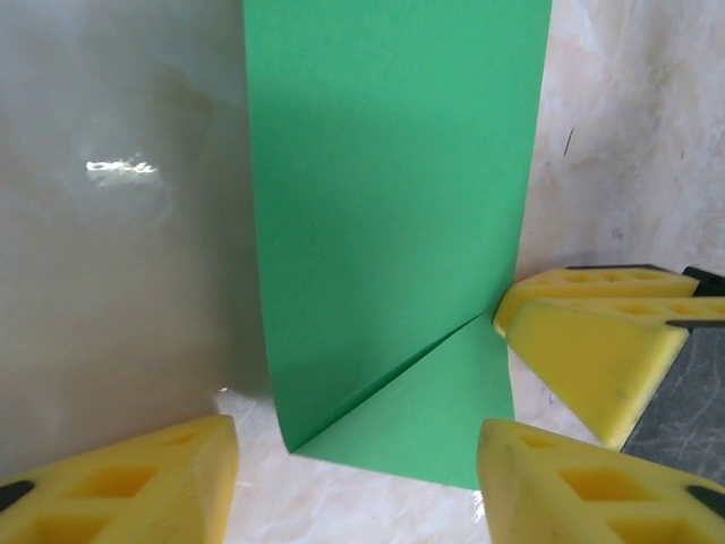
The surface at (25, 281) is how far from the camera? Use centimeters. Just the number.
6.8
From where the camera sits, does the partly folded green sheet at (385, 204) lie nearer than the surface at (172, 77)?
Nope.
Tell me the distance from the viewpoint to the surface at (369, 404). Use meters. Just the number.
0.123
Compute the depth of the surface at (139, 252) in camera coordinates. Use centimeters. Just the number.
7.8
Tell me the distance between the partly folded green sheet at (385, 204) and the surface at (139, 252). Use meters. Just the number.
0.057
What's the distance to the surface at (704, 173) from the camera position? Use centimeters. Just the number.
25.9
